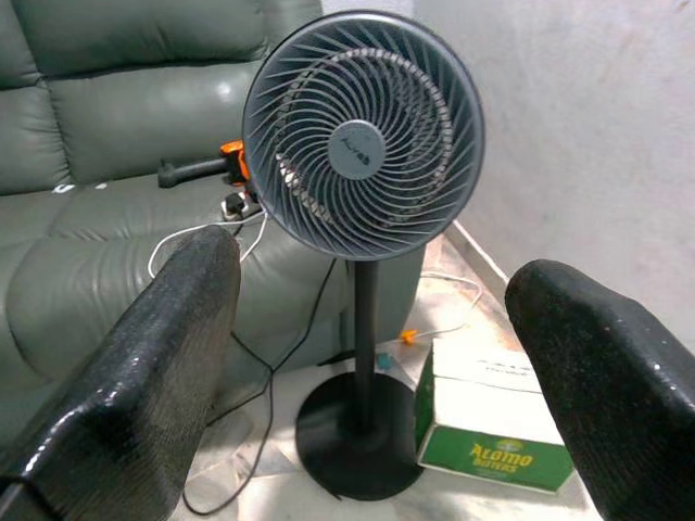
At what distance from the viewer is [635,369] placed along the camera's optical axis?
62 mm

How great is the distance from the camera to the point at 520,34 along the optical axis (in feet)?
3.326

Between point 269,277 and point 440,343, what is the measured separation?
38.6 cm

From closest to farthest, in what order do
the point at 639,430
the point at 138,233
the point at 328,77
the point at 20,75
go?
1. the point at 639,430
2. the point at 328,77
3. the point at 138,233
4. the point at 20,75

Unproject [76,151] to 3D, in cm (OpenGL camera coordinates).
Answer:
(-64.8, 24.9, -105.9)

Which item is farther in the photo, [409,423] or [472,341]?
[472,341]

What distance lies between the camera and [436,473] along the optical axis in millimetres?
899

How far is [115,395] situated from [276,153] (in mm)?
456

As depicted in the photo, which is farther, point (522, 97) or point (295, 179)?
point (522, 97)

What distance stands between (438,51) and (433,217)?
166mm

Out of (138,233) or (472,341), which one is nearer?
(138,233)

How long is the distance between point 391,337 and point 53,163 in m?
0.918

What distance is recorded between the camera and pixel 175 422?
2.64 inches

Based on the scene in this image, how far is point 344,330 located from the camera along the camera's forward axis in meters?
0.988

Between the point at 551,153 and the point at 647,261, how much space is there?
1.038 feet

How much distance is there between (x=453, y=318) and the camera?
1232 mm

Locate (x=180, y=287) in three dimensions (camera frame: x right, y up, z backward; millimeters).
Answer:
(-28, -5, -74)

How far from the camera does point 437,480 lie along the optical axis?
0.889 meters

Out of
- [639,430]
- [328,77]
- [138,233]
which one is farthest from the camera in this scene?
[138,233]

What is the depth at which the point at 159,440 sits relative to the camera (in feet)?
0.207

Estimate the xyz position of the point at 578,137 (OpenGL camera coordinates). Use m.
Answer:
(0.481, 0.245, -0.914)

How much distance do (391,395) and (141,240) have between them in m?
0.626

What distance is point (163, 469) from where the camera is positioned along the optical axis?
66 mm
